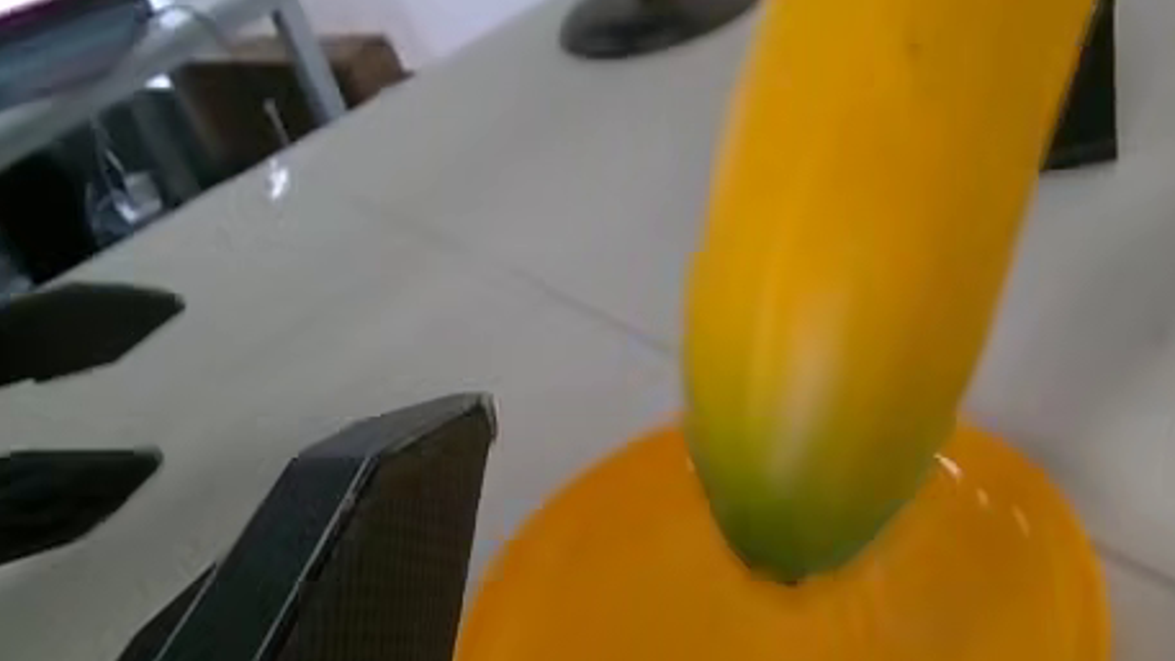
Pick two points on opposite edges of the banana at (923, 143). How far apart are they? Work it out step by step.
Actual size ≈ 2.4 cm
Edges: (745, 77), (1031, 184)
Apparent size = sqrt((1031 - 745)^2 + (184 - 77)^2) = 305 px
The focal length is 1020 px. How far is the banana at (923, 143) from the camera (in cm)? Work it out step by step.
Distance = focal length * actual size / apparent size = 1020 * 2.4 / 305 = 8.0 cm
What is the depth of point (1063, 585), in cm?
29.1
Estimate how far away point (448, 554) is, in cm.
8.7
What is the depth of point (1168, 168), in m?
0.465
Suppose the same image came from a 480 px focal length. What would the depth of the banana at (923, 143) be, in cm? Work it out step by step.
Distance = focal length * actual size / apparent size = 480 * 2.4 / 305 = 3.8 cm
